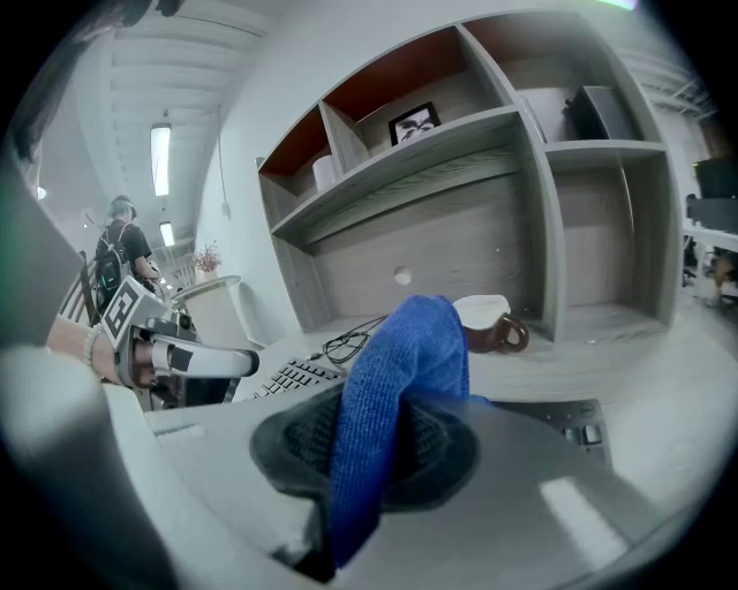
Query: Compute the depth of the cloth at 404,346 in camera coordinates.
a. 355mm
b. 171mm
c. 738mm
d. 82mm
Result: d. 82mm
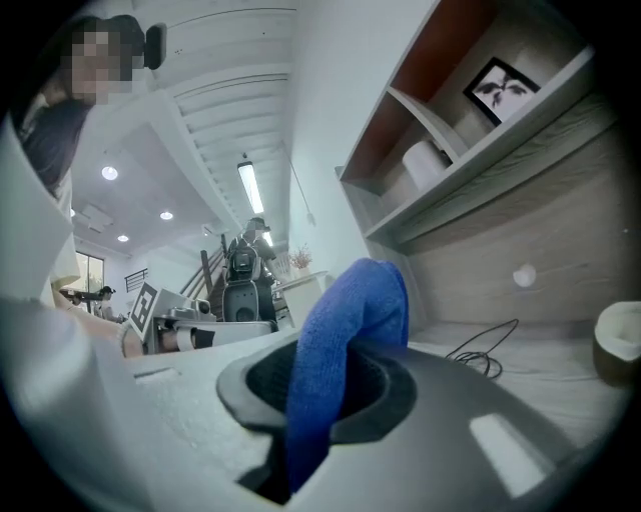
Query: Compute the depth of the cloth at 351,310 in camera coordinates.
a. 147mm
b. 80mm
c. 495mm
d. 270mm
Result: b. 80mm
